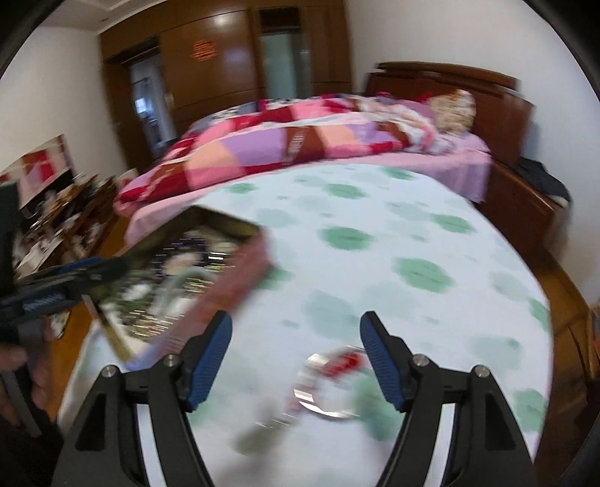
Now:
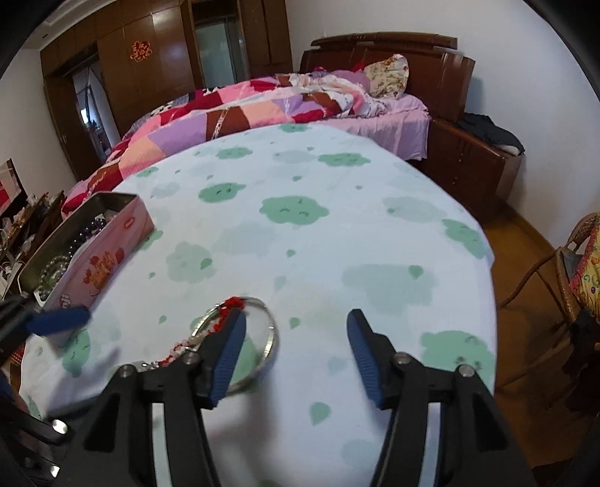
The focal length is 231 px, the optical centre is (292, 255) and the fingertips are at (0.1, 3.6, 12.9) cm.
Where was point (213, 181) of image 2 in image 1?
[331, 221]
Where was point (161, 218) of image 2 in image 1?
[282, 254]
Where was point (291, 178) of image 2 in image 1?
[413, 237]
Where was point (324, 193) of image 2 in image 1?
[447, 261]
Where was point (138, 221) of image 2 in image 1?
[261, 257]
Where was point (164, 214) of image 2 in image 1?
[284, 250]
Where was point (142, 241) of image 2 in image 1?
[263, 278]
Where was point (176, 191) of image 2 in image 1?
[288, 223]
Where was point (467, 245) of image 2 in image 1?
[542, 324]
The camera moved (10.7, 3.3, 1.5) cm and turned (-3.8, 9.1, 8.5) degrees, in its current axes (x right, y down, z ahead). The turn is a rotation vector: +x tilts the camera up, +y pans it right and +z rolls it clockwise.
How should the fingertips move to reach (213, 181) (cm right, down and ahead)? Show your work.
Match in image 1: (331, 221)
Lens distortion: too large to triangulate
Estimated depth ≈ 29.3 cm
Right of the camera ≈ -11.0 cm
Down from the camera ≈ -10.3 cm
Offset = (right, down, depth) − fingertips = (-11.0, -10.3, 29.3) − (0.1, 3.6, 12.9) = (-11.1, -13.9, 16.4) cm
Between the fingers? no
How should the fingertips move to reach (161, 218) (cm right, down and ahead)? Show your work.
Match in image 1: (282, 254)
Lens distortion: too large to triangulate
Estimated depth ≈ 25.3 cm
Right of the camera ≈ -16.5 cm
Down from the camera ≈ -4.7 cm
Offset = (right, down, depth) − fingertips = (-16.5, -4.7, 25.3) − (0.1, 3.6, 12.9) = (-16.6, -8.3, 12.4) cm
Between the fingers? no
